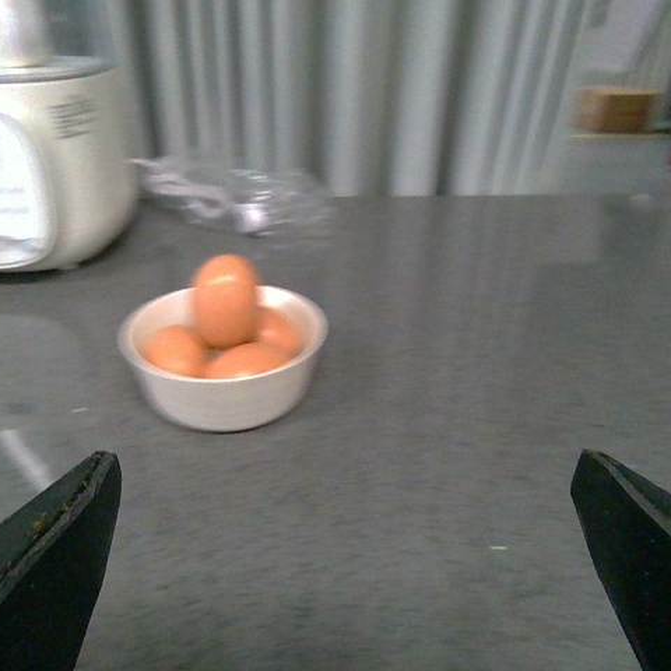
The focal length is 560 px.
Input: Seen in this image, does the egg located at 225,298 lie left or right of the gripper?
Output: left
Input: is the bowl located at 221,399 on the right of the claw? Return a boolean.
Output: false
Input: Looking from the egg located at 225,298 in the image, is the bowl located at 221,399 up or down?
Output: down
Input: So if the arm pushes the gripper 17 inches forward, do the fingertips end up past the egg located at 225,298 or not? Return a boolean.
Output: true
